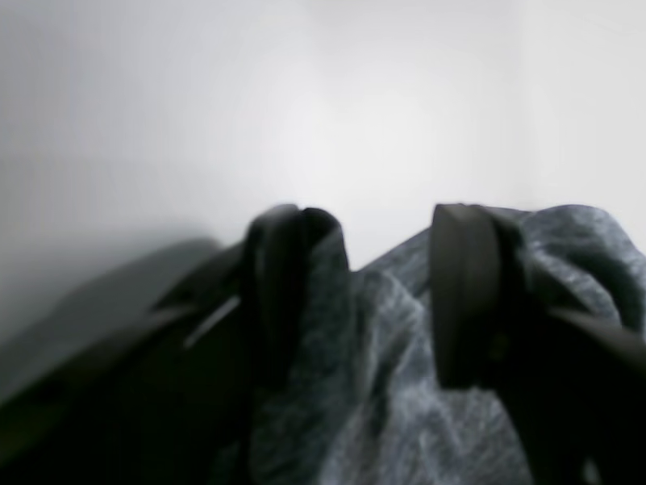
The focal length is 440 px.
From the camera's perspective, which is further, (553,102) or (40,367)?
(553,102)

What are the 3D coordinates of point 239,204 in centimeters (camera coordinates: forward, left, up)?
(13.2, 2.4, 1.1)

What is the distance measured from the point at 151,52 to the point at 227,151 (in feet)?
0.103

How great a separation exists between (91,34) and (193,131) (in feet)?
0.106

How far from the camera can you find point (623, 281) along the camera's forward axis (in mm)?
183

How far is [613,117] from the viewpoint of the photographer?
21.9 centimetres

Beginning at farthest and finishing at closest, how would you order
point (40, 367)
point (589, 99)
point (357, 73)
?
point (589, 99)
point (357, 73)
point (40, 367)

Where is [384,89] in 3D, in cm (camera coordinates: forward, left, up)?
(15.6, -2.2, 5.4)

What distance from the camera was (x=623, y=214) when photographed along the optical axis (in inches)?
8.68

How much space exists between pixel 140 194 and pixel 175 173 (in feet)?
0.034

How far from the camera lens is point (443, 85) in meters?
0.168

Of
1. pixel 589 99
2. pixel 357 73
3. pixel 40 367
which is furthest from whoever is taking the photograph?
pixel 589 99

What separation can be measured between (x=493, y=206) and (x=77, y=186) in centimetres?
14.5

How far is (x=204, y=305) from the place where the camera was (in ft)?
0.267

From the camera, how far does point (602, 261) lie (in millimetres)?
181

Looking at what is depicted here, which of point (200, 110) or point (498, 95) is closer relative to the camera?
point (200, 110)

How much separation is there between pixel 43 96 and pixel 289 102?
63 millimetres

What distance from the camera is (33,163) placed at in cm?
11.2

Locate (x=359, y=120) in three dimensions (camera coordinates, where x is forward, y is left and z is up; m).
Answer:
(0.151, -0.013, 0.041)

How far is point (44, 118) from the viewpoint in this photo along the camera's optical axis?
113 mm

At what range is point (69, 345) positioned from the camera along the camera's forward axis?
0.112 m
